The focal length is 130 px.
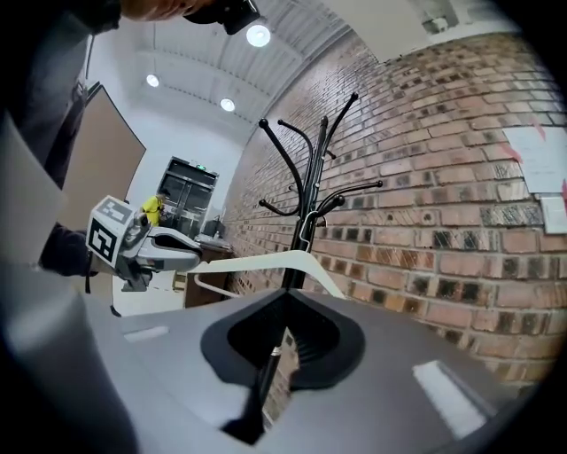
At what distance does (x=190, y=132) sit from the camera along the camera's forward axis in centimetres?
376.0

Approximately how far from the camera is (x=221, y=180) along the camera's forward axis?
4481mm

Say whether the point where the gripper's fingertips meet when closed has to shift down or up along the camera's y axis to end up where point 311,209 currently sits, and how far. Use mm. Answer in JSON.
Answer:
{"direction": "up", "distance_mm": 89}

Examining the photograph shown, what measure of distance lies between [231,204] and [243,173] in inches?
29.50

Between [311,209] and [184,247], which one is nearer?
[184,247]

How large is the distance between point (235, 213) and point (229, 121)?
465.0 cm

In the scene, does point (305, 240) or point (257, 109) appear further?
point (257, 109)

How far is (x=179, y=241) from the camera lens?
0.715ft

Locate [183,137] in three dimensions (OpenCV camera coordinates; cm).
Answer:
(-375.0, -313.6, 367.2)

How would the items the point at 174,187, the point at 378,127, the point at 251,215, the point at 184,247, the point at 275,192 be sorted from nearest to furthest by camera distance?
the point at 184,247, the point at 378,127, the point at 275,192, the point at 251,215, the point at 174,187

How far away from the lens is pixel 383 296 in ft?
1.016

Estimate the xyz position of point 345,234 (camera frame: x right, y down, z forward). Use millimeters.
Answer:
(222, 40, 479)

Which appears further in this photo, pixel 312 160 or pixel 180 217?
pixel 180 217

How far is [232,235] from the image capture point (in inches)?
77.78

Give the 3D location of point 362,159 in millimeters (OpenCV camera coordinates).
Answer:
(322, -275, 493)

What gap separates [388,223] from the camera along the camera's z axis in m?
0.360

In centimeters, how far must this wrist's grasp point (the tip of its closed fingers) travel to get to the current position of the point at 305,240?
22.4

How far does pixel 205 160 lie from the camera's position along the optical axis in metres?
4.162

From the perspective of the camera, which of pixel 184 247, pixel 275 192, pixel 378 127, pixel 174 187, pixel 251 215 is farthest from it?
pixel 174 187

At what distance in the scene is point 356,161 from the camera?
1.694 feet

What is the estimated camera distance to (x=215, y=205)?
4.441m

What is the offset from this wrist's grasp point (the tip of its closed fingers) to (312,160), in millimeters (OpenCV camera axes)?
(83, -243, 266)

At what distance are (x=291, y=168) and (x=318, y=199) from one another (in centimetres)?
37.5

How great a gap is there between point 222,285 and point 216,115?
19.786ft

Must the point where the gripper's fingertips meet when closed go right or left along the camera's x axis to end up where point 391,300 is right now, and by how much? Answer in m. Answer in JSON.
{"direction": "right", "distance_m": 0.298}

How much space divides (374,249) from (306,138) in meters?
0.420

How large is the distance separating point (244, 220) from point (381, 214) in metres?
1.491
